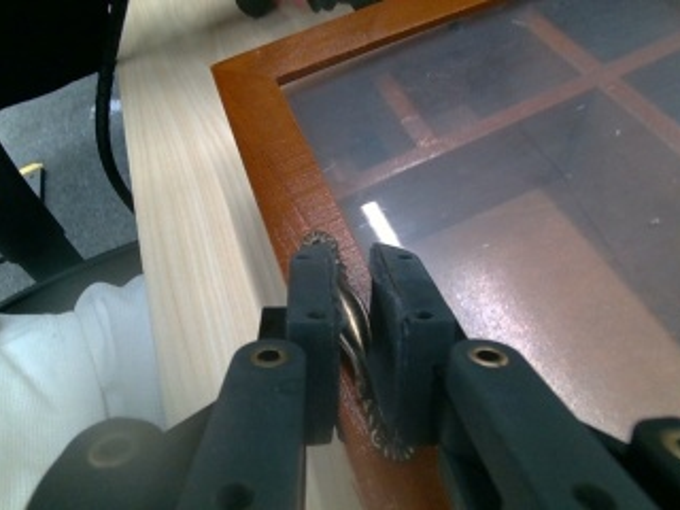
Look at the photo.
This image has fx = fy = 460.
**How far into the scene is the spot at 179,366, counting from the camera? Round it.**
20 cm

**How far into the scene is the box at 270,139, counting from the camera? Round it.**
18 cm

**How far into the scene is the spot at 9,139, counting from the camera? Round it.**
156 cm

